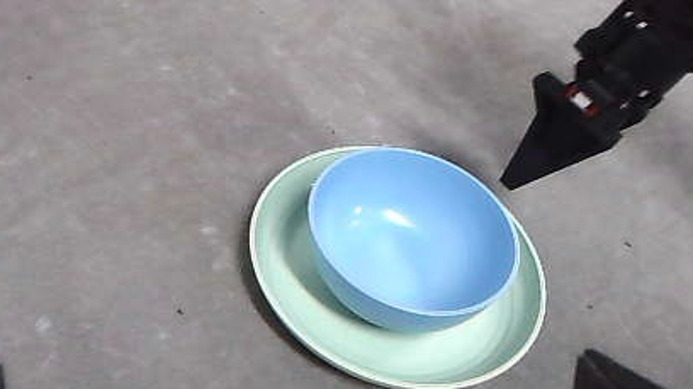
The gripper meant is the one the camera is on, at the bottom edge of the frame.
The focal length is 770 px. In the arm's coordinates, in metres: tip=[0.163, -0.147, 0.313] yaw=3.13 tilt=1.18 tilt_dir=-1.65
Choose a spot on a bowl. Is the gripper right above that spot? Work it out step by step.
Bowl: pixel (410, 231)
Where the gripper would land: below the image
Error right in the image ≈ 0.124 m
Error up in the image ≈ 0.304 m
Image right, in the arm's axes = (cos(yaw), sin(yaw)) = (cos(3.13), sin(3.13)) = (-1.000, 0.012)
Image up, in the arm's axes = (-sin(yaw), cos(yaw)) = (-0.012, -1.000)
Move = error right · image right + error up · image up = 0.124 · (-1.000, 0.012) + 0.304 · (-0.012, -1.000) = (-0.128, -0.303) m
New position = tip + move = (0.163, -0.147) + (-0.128, -0.303) = (0.035, -0.450) m
Distance to move = √((-0.128)² + (-0.303)²) = 0.329 m
Lined up (within 0.02 m)? 0.329 ≥ 0.02, so no
